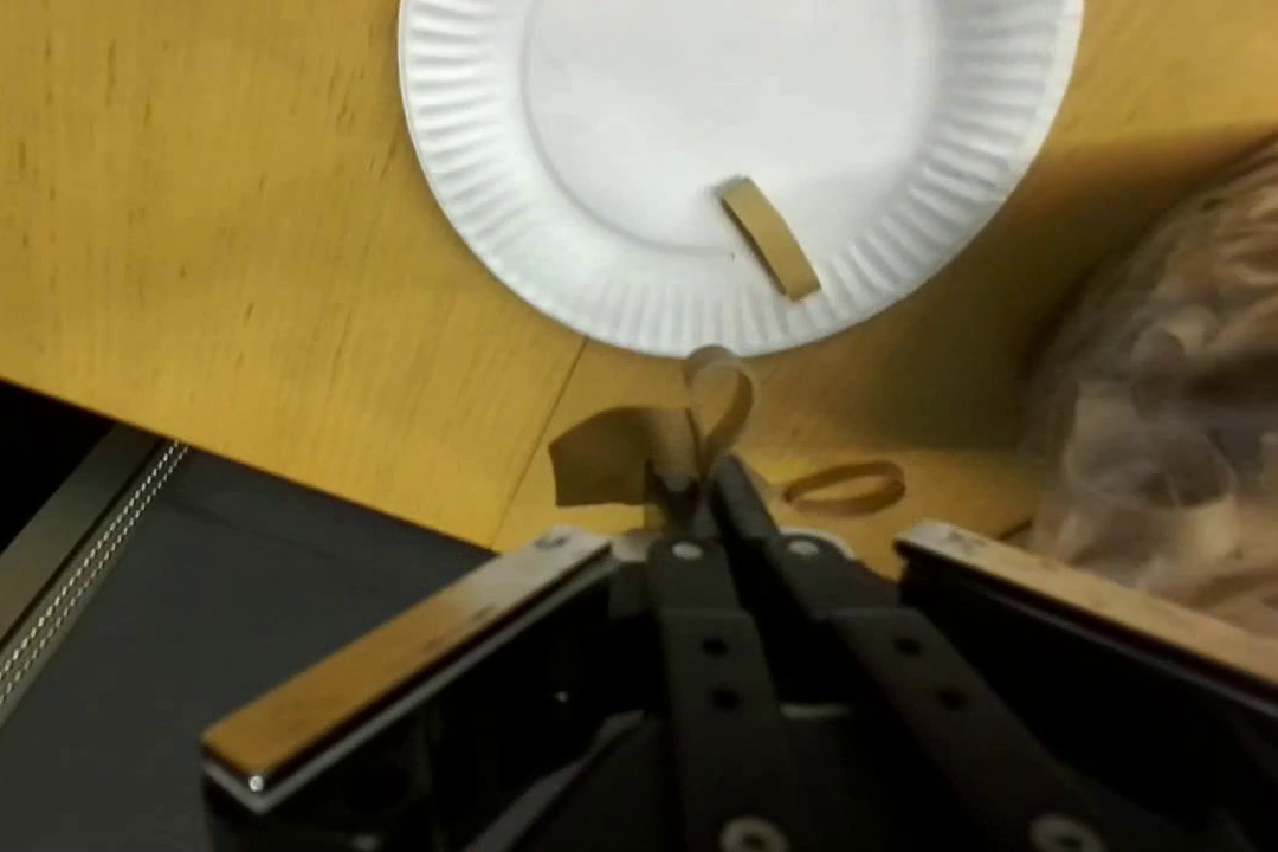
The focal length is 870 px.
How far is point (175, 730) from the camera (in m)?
0.43
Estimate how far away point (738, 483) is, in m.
0.15
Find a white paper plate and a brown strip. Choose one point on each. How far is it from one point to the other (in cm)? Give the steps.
White paper plate: pixel (592, 104), depth ~ 32.7 cm
Brown strip: pixel (755, 217), depth ~ 33.8 cm
Difference in the image plane ~ 7.5 cm
Depth difference = 33.8 - 32.7 = 1.1 cm
Total distance = sqrt(difference in the image plane**2 + depth difference**2) = sqrt(7.5**2 + 1.1**2) = 7.6 cm
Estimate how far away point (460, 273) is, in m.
0.38
